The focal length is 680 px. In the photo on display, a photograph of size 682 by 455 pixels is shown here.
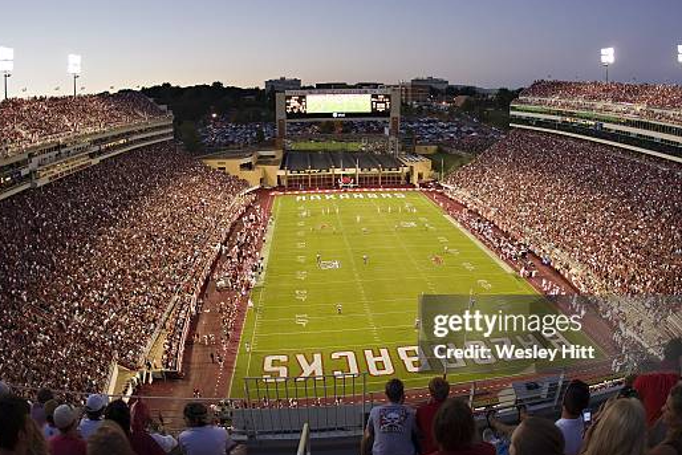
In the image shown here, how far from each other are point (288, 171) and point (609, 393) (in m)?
57.0

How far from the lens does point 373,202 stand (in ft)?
184

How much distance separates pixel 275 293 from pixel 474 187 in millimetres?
30059

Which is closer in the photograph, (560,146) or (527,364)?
(527,364)

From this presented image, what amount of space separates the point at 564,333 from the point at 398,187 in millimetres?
43263

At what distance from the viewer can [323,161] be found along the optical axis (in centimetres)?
6901

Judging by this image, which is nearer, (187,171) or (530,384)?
(530,384)

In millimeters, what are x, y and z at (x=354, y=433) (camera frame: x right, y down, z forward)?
(146, 2148, 6999)

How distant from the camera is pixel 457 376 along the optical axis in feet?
70.5

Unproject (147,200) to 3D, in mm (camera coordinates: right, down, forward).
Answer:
(-12185, -1669, 42753)

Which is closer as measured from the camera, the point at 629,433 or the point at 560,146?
the point at 629,433

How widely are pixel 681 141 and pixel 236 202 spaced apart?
3126 cm

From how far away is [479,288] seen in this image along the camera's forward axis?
1215 inches

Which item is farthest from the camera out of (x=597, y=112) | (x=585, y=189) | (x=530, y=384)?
(x=597, y=112)

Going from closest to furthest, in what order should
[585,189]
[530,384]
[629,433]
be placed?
[629,433] → [530,384] → [585,189]

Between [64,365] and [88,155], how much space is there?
26629 millimetres

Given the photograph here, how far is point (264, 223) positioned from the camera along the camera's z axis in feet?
155

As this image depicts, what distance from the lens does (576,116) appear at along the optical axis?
57.4 meters

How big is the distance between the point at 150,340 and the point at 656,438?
2123 cm

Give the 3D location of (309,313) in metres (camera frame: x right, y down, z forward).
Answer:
(-1.30, 3.60, 28.10)

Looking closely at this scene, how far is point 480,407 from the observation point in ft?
28.0

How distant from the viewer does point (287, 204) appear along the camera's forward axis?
55746 mm

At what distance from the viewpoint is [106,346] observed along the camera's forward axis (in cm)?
2138
